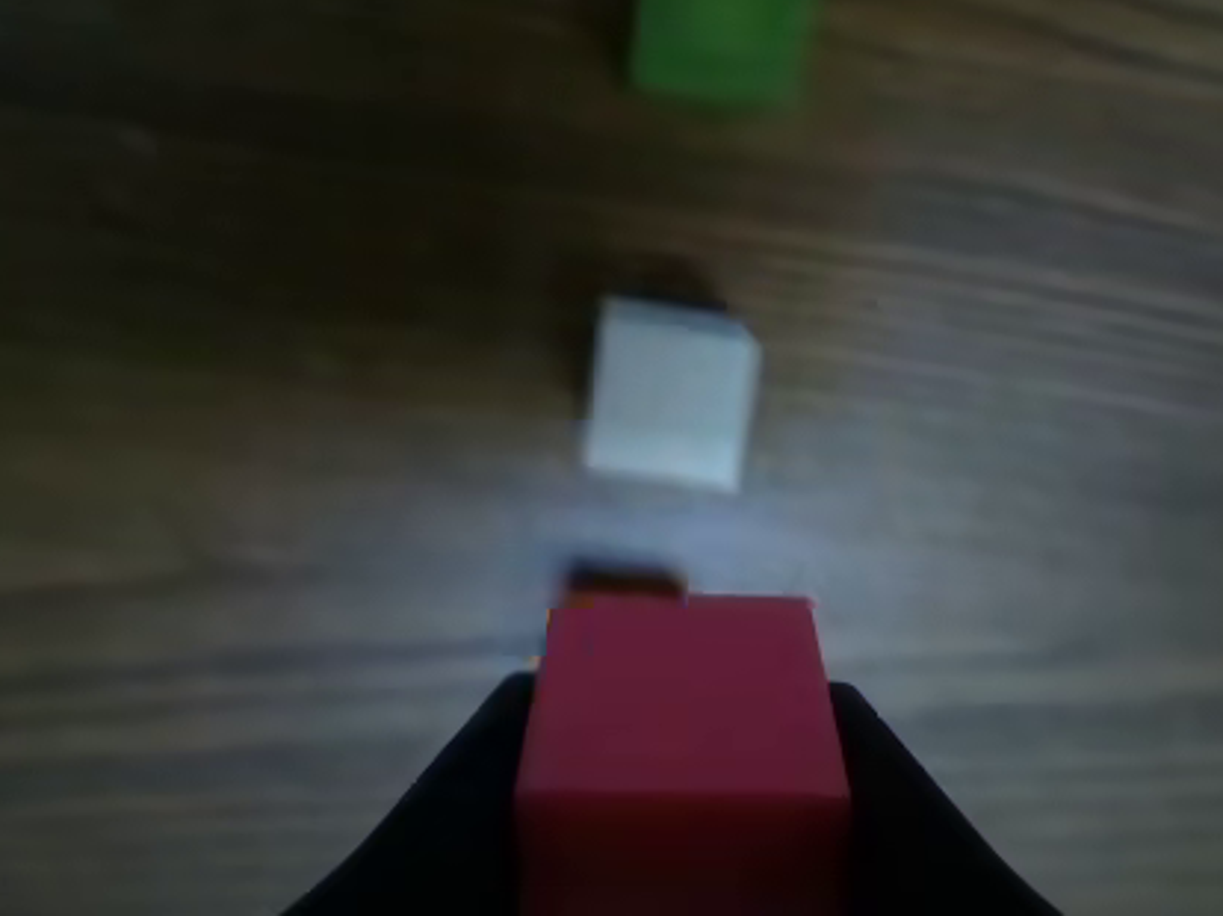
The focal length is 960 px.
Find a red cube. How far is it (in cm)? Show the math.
Pixel: (683, 802)
Edge pixels: (524, 756), (840, 756)
Span in the image = 840 - 524 = 316 px
True span ≈ 2.5 cm
Depth = focal length * true span / span in the image = 960 * 2.5 / 316 = 7.6 cm
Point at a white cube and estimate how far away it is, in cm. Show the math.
Pixel: (677, 356)
Edge pixels: (591, 383), (752, 405)
Span in the image = sqrt((752 - 591)^2 + (405 - 383)^2) = 162 px
True span ≈ 2.7 cm
Depth = focal length * true span / span in the image = 960 * 2.7 / 162 = 16.0 cm
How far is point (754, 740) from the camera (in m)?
0.076
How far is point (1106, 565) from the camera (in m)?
0.199
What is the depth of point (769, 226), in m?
0.180
